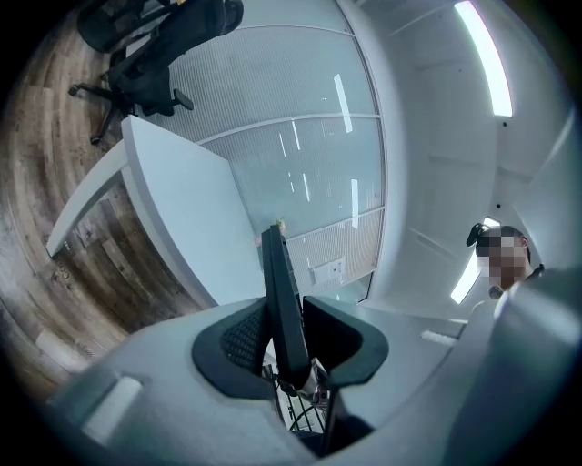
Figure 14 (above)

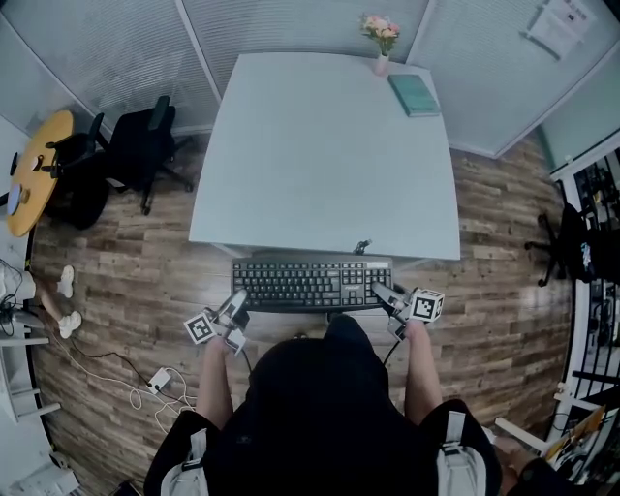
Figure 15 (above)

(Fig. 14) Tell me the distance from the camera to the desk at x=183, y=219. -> Around 0.9 feet
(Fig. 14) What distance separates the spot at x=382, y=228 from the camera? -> Around 6.2 feet
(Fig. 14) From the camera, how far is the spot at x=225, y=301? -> Around 1.1 feet
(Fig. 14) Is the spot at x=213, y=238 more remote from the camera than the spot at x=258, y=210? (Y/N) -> N
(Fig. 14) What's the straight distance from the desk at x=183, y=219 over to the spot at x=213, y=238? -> Around 0.5 feet
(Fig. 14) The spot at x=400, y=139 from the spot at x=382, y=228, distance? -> Around 4.4 feet
